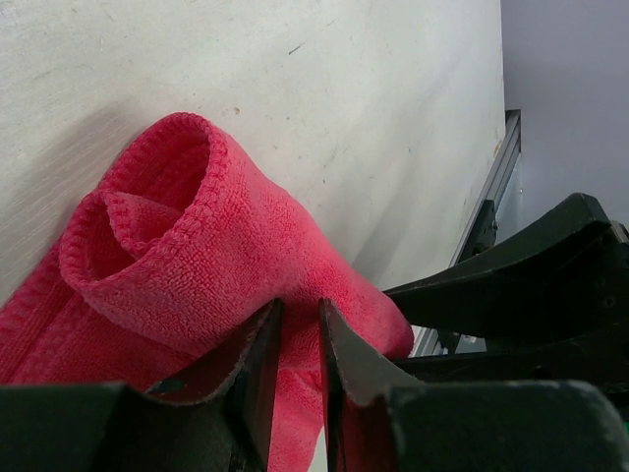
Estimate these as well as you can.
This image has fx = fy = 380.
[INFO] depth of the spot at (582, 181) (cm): 62.3
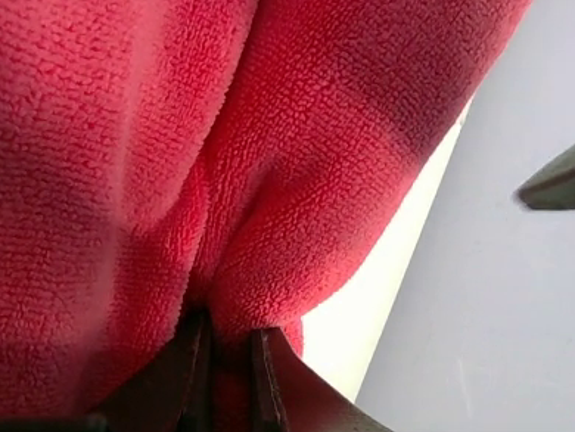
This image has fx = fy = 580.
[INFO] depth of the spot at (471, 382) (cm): 60.4
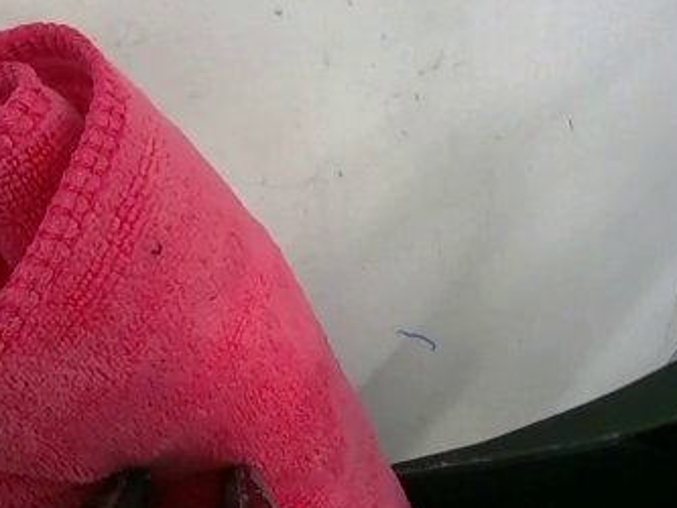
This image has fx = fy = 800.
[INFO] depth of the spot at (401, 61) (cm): 25.9
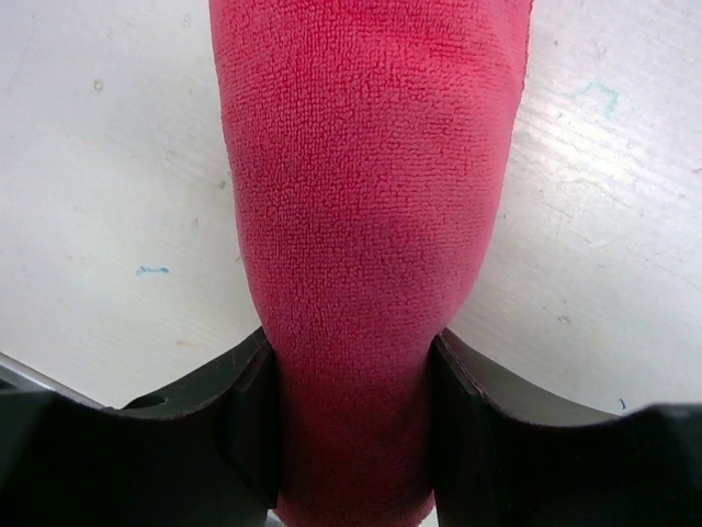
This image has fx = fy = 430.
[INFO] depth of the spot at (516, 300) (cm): 17.6
